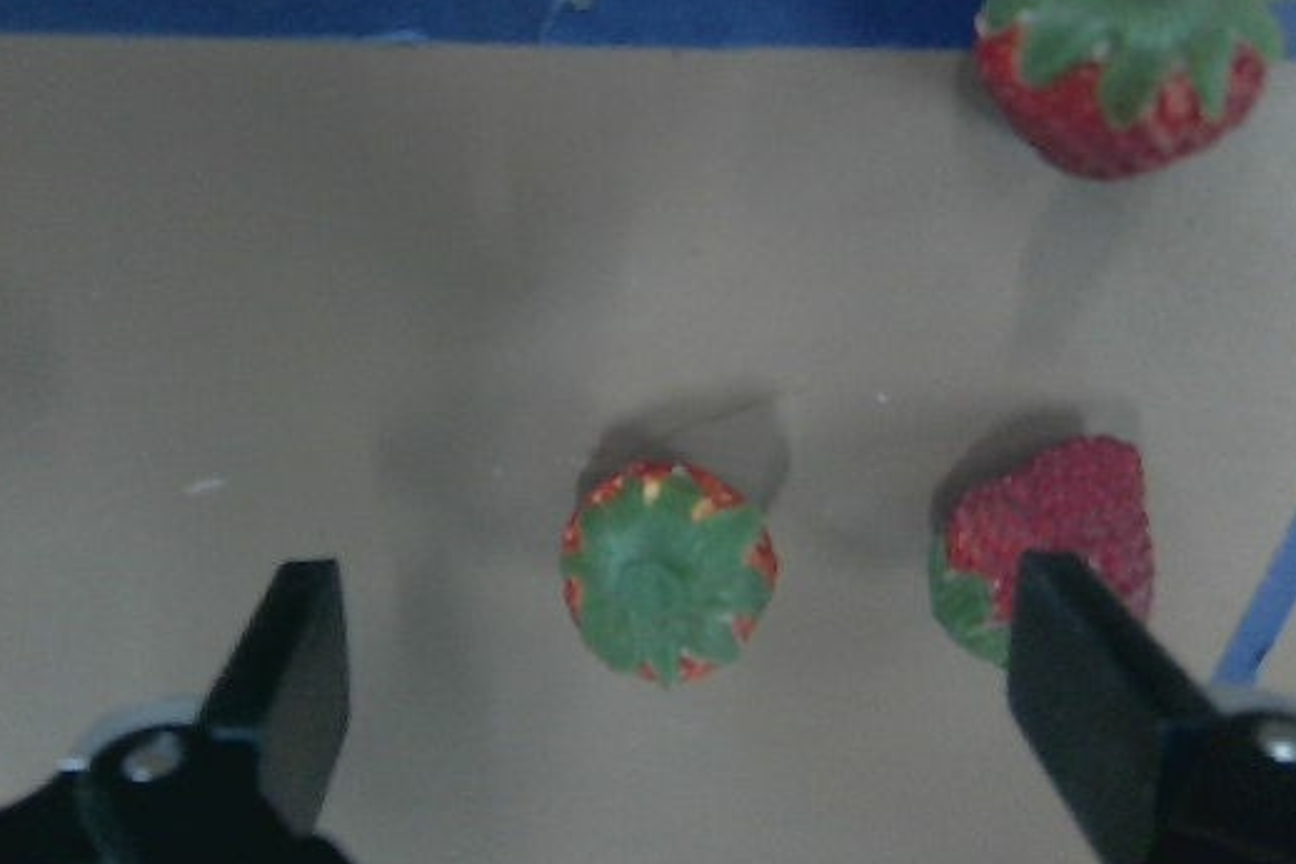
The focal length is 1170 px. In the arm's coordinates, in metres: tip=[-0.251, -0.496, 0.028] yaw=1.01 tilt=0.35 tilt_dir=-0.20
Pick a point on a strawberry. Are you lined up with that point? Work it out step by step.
Strawberry: pixel (1129, 36)
Spot straight below the gripper: (675, 593)
Error right in the picture ≈ 0.048 m
Error up in the picture ≈ 0.075 m
Picture right, in the arm's axes = (cos(yaw), sin(yaw)) = (cos(1.01), sin(1.01)) = (0.532, 0.847)
Picture up, in the arm's axes = (-sin(yaw), cos(yaw)) = (-0.847, 0.532)
Move = error right · picture right + error up · picture up = 0.048 · (0.532, 0.847) + 0.075 · (-0.847, 0.532) = (-0.038, 0.081) m
Target = tip + move = (-0.251, -0.496) + (-0.038, 0.081) = (-0.289, -0.415) m
Distance to move = √((-0.038)² + 0.081²) = 0.089 m
Lined up (within 0.02 m)? 0.089 ≥ 0.02, so no
